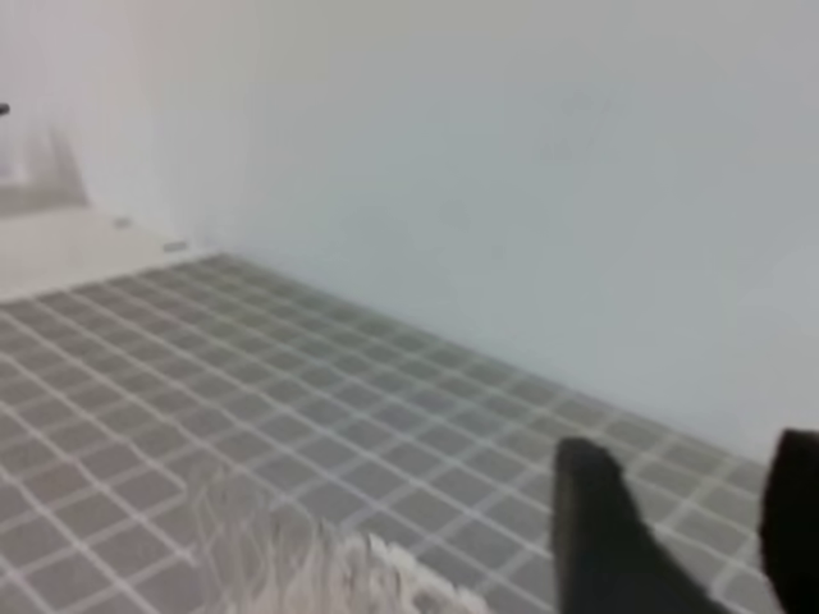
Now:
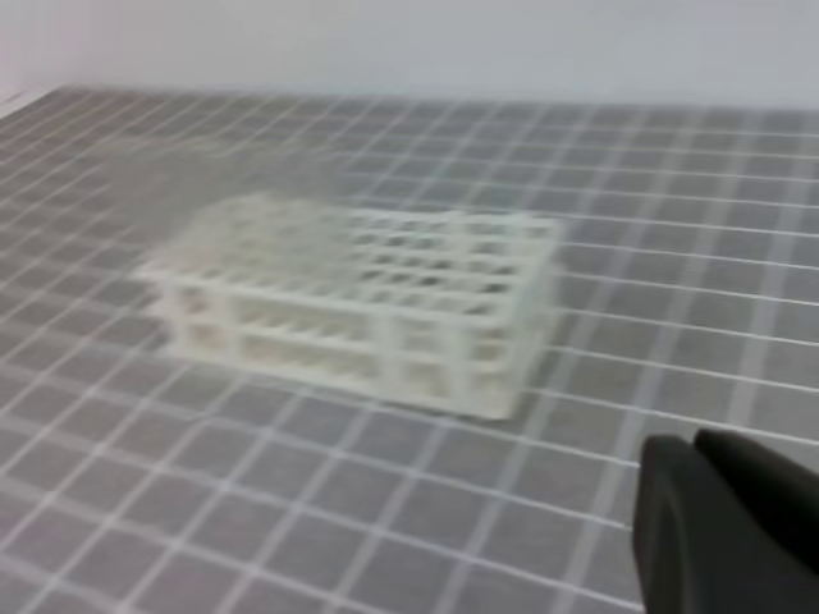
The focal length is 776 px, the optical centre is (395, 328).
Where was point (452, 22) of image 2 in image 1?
[712, 359]
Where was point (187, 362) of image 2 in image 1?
out of view
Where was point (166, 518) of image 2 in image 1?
out of view
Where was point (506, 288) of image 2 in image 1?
out of view
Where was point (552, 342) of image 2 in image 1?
out of view
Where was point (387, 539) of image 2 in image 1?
out of view
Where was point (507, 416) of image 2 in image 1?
out of view
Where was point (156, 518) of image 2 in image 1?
out of view
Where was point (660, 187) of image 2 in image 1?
out of view
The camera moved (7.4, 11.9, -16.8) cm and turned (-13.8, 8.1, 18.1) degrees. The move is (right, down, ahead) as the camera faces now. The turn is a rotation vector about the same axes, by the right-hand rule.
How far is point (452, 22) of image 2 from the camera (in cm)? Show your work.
Same point in image 1: (712, 359)
Lens distortion: small
Corrected for the turn = (712, 359) rotated by (13.8, -8.1, -18.1) degrees = (565, 93)
Disparity in x = 565 - 452 = 113 px
Pixels from centre = 565 - 395 = 170 px
Depth = (focal length * move right - pixels from centre * move ahead) / disparity = (776 * 7.4 - 170 * (-16.8)) / 113 = (5742.4 - (-2856)) / 113 = 8598.4 / 113 = 76.1 cm
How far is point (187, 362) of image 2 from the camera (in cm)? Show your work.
Same point in image 1: out of view, so can't triangulate
Depth by eye ~ 50.4 cm
